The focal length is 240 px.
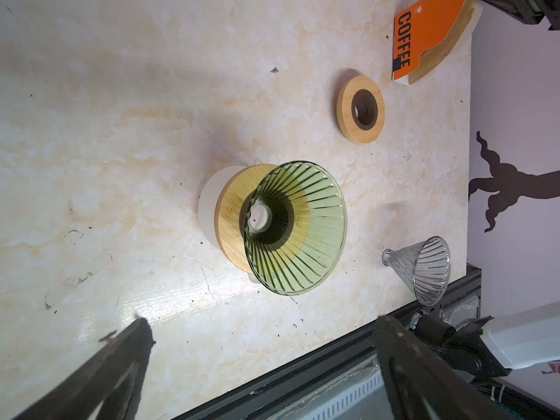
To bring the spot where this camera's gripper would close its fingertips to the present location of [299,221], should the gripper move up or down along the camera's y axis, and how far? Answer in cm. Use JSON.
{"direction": "up", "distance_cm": 3.8}

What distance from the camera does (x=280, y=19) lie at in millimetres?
321

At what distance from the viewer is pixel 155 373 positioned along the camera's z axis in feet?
0.90

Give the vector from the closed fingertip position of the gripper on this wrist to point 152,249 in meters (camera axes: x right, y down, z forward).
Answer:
(-0.139, -0.005, 0.165)

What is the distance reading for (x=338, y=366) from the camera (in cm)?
44.2

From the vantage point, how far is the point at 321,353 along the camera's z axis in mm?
413

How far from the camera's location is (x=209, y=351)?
1.013 feet

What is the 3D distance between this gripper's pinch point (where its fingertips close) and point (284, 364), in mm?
331

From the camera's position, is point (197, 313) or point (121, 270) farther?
point (197, 313)

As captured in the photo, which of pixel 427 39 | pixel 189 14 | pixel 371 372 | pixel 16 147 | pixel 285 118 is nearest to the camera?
pixel 16 147

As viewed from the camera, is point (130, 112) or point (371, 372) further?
point (371, 372)

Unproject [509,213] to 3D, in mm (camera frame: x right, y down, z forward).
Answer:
(580, 6, 648)

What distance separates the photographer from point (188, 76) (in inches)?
10.38

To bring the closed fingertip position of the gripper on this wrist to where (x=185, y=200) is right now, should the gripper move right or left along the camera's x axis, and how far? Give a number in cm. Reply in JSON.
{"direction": "left", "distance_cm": 10.6}

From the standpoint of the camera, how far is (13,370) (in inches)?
8.10

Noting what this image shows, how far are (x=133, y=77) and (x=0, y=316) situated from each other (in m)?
0.25

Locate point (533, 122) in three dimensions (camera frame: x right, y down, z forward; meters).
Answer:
(0.588, -0.192, 0.589)

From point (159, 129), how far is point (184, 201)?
0.269 feet

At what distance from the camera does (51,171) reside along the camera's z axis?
8.12 inches

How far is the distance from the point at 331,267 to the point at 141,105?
249 mm

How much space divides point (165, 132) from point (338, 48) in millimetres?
304

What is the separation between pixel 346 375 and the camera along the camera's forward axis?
446 mm

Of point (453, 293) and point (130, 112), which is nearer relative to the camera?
point (130, 112)

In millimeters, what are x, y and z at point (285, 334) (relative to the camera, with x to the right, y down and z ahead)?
(6, 179, 373)

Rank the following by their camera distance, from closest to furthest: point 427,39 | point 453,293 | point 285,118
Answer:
point 285,118 → point 427,39 → point 453,293

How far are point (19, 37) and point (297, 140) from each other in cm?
31.3

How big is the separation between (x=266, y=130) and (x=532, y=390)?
2.960 ft
